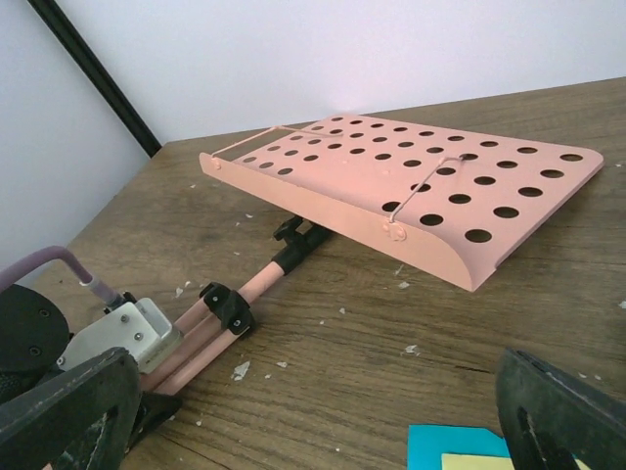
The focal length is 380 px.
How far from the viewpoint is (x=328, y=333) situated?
0.359 meters

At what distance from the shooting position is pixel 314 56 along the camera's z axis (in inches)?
23.19

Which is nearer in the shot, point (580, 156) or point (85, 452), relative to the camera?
point (85, 452)

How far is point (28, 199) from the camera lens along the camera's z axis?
0.701 metres

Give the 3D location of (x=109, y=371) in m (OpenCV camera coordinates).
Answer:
(-0.044, 0.030, 0.082)

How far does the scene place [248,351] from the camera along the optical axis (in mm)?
378

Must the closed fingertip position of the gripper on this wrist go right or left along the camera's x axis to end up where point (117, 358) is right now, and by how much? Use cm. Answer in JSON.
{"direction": "left", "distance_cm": 4.6}

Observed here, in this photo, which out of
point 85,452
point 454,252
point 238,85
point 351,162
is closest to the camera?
point 85,452

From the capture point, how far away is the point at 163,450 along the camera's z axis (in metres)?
0.336

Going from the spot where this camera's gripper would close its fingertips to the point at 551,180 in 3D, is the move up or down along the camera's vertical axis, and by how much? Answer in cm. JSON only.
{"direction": "up", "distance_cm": 8.6}

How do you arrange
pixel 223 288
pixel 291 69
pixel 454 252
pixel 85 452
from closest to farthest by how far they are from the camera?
pixel 85 452 → pixel 454 252 → pixel 223 288 → pixel 291 69

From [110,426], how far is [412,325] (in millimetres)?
285

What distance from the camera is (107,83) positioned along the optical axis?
2.601 feet

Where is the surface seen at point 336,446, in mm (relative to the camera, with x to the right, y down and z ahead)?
(19, 159, 285)

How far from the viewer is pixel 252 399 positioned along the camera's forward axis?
0.340 metres

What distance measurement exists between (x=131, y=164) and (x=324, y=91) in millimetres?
507

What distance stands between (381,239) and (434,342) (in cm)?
10.0

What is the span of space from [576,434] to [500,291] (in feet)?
0.932

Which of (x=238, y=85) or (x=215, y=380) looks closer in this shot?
(x=215, y=380)

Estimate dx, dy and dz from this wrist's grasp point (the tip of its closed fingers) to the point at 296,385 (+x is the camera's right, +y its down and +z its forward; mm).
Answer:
(-14, 97, 238)

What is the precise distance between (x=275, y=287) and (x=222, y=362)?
3.78 inches

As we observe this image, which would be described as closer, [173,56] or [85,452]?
[85,452]

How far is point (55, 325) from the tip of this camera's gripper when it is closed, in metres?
0.193

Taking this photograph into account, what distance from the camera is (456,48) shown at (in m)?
0.503

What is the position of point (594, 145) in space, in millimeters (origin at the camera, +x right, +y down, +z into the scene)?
(298, -94, 398)

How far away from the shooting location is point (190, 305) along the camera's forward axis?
45.8 centimetres

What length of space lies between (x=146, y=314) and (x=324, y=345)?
0.516ft
